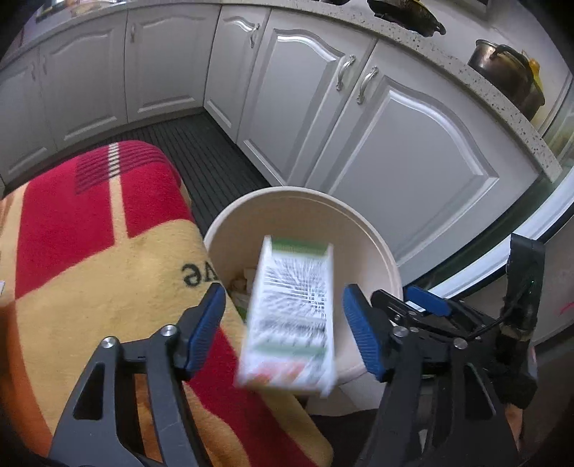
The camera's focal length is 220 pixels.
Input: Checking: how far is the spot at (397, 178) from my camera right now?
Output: roughly 45.6 centimetres
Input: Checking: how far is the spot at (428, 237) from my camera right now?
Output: roughly 44.5 centimetres
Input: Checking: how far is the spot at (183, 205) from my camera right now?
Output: roughly 17.7 centimetres
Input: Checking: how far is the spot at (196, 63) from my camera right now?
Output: roughly 83.4 centimetres
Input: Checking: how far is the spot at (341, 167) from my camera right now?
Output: roughly 57.5 centimetres
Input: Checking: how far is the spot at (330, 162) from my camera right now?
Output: roughly 59.4 centimetres
